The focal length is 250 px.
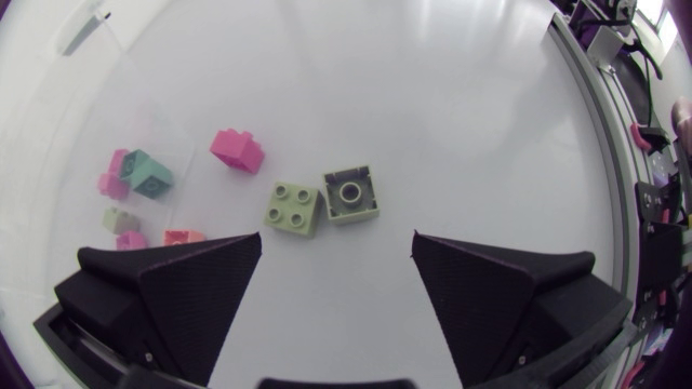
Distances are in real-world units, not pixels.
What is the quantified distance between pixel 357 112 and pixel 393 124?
0.104 ft

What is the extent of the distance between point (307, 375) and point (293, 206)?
0.123 m

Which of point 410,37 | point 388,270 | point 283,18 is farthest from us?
point 283,18

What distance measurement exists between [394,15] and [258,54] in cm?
17.1

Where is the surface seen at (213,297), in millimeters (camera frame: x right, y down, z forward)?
(-38, 38, 63)

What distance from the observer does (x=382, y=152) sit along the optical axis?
18.3 centimetres

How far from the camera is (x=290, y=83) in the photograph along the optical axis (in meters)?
0.225

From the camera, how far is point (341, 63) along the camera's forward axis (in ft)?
0.741

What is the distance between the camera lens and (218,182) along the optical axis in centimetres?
19.6

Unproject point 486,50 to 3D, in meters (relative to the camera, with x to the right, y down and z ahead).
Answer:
(0.169, -0.142, 0.212)

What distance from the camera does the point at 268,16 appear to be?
288 millimetres

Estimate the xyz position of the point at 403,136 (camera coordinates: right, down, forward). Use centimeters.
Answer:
(5.3, -3.1, 18.6)

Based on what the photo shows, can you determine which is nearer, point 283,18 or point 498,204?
point 498,204

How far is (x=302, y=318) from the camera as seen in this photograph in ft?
0.481

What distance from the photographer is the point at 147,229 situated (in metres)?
0.189

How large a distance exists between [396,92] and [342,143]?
2.72 inches

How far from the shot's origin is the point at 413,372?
0.121 metres

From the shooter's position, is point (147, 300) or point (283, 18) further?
point (283, 18)

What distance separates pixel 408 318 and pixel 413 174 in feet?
0.334

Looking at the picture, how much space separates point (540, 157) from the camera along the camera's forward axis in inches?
6.31

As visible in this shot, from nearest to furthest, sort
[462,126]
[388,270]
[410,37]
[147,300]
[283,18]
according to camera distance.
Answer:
[147,300] → [388,270] → [462,126] → [410,37] → [283,18]

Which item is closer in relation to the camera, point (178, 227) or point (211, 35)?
point (178, 227)

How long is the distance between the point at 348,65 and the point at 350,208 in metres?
0.147
